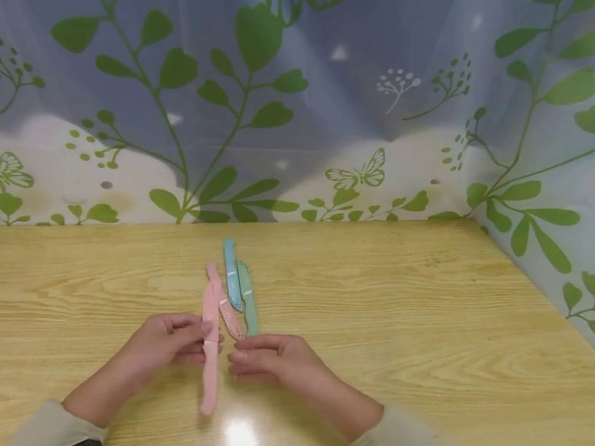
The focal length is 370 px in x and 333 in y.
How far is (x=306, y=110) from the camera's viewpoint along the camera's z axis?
529 mm

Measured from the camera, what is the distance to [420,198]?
2.492 ft

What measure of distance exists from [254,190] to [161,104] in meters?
0.23

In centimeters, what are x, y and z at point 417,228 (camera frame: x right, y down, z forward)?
(24.6, 1.1, 80.3)

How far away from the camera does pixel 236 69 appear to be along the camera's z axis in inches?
18.11

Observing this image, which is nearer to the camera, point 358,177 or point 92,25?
point 92,25

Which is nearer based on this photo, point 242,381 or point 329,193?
point 242,381

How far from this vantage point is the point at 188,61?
447 mm

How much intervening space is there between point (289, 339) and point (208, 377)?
0.355 feet

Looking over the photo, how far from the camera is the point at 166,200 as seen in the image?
633 millimetres

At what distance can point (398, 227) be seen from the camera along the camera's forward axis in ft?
2.62

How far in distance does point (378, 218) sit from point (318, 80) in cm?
37.9

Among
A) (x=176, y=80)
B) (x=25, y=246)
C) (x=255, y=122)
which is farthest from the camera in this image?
(x=25, y=246)

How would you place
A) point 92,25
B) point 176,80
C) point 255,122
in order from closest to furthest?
point 92,25 → point 176,80 → point 255,122

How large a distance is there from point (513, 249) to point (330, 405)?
0.54 m

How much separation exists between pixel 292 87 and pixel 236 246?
33.5cm

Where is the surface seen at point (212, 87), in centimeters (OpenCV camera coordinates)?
(-11.6, -20.6, 48.1)

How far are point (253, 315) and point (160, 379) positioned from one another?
0.526 ft

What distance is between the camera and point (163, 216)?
26.32 inches

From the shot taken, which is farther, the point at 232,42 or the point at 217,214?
the point at 217,214

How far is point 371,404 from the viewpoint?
0.40 m

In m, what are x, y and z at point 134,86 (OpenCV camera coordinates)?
(-0.216, -0.203, 0.456)

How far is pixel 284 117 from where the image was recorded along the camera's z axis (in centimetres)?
52.8
